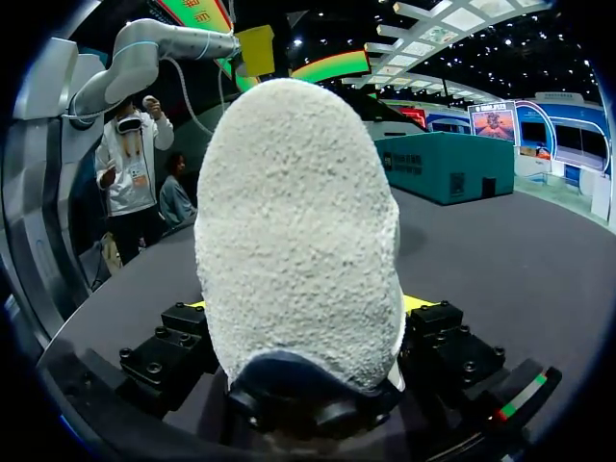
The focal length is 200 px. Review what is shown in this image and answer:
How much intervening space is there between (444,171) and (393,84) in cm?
647.9

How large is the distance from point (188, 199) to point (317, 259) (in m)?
2.093

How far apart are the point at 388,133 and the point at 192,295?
2.852 m

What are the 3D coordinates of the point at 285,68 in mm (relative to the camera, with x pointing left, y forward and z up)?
(32, 189, 179)

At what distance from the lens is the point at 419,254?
196 millimetres

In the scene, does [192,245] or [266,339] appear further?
[192,245]

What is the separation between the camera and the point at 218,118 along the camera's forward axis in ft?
7.263

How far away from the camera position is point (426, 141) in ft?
1.127

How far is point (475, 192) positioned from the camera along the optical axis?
32.7 centimetres

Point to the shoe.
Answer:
(298, 232)

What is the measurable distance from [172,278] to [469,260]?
0.346 metres

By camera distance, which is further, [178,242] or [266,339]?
[178,242]

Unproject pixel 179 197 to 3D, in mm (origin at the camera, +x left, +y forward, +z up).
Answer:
(1260, 1633, 226)

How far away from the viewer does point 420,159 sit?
38.5 centimetres

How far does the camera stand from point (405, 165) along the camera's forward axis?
45.5 cm

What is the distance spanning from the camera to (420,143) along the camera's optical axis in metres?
0.371

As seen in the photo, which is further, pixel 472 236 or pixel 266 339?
pixel 472 236

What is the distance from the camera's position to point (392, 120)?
2.418 m
